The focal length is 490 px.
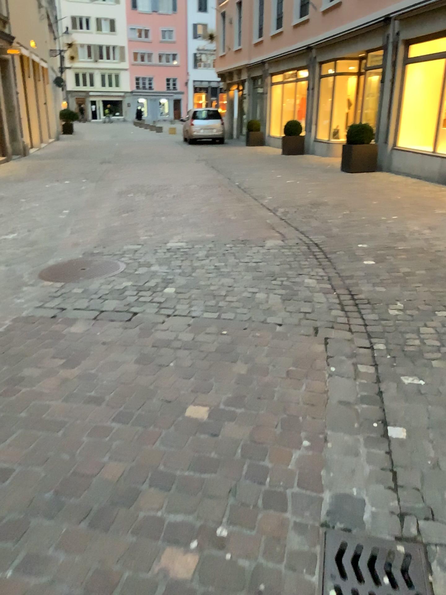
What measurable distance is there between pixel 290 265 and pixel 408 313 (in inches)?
52.4

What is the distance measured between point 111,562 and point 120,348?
57.6 inches

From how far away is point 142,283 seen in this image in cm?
395

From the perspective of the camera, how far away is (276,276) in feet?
13.7

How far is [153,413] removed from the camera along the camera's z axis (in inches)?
87.1

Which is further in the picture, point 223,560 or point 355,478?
point 355,478

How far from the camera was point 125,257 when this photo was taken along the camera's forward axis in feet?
15.1

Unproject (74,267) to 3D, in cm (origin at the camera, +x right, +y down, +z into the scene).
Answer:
(-131, -21, 436)

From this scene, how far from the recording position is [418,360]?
2746 millimetres

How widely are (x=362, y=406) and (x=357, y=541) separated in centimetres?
80

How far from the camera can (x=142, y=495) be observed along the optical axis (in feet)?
5.71

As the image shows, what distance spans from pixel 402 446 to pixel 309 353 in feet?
2.87

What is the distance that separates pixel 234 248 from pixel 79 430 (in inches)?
124

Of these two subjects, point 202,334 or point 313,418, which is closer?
point 313,418

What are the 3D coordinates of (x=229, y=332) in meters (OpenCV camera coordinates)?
(0.05, 0.26, 3.07)

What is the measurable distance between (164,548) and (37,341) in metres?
1.75

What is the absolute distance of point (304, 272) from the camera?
170 inches

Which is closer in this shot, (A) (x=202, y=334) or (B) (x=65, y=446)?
(B) (x=65, y=446)

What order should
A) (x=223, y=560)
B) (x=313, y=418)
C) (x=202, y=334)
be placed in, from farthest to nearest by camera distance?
(x=202, y=334)
(x=313, y=418)
(x=223, y=560)

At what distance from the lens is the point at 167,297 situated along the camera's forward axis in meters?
3.65

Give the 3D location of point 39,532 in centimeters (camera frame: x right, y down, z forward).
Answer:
(-58, 77, 158)

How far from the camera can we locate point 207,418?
7.18ft

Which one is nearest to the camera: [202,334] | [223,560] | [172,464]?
[223,560]
